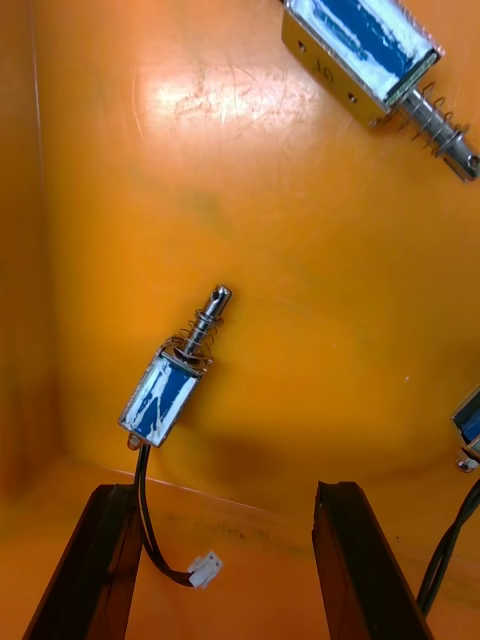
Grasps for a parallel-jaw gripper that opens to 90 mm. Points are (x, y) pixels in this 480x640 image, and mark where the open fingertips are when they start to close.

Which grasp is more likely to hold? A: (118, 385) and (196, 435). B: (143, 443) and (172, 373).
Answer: A

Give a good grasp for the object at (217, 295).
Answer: [[128, 335], [233, 399]]

